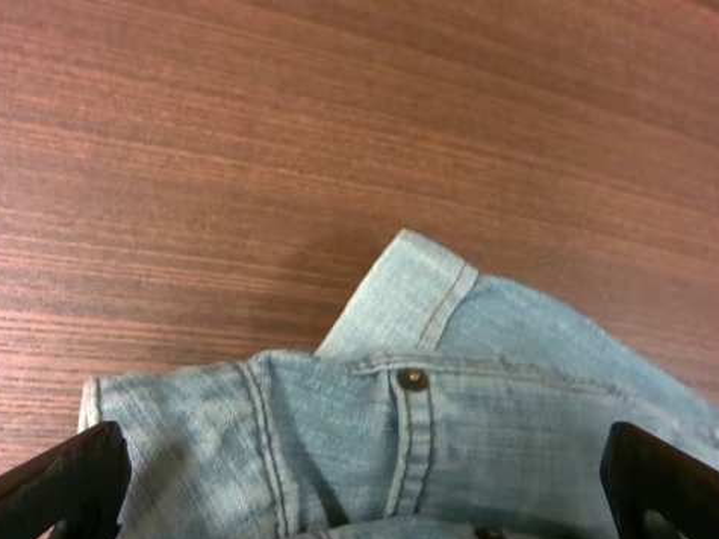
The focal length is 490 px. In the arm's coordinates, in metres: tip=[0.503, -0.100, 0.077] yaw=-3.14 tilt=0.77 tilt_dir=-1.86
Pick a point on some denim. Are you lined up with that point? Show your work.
Denim: pixel (289, 448)
Going straight down, the gripper lands at: (322, 436)
Gap right in the image ≈ -0.009 m
Gap up in the image ≈ -0.003 m
Image right, in the arm's axes = (cos(yaw), sin(yaw)) = (cos(-3.14), sin(-3.14)) = (-1.000, -0.002)
Image up, in the arm's axes = (-sin(yaw), cos(yaw)) = (0.002, -1.000)
Move = gap right * image right + gap up * image up = -0.009 * (-1.000, -0.002) + (-0.003) * (0.002, -1.000) = (0.009, 0.003) m
Target = tip + move = (0.503, -0.100) + (0.009, 0.003) = (0.512, -0.097) m
Distance to move = sqrt(0.009^2 + 0.003^2) = 0.009 m
Lined up (within 0.02 m)? 0.009 < 0.02, so yes
